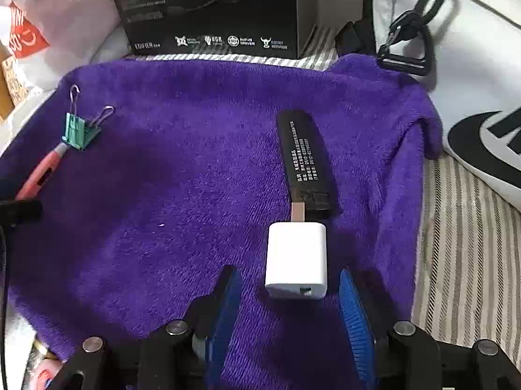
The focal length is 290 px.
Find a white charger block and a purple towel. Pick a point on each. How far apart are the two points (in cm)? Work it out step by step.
White charger block: at (296, 260), depth: about 11.7 cm
Purple towel: at (172, 209), depth: about 16.3 cm
Gap in the image plane: about 7.6 cm
Depth gap = 16.3 - 11.7 = 4.6 cm
Distance = sqrt(gap in the image plane^2 + depth gap^2) = sqrt(7.6^2 + 4.6^2) = 8.9 cm
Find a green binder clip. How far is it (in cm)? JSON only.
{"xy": [79, 134], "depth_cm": 19.1}
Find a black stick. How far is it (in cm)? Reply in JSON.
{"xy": [305, 162], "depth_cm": 16.3}
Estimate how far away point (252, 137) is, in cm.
19.0
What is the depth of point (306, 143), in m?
0.171
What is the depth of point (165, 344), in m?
0.067
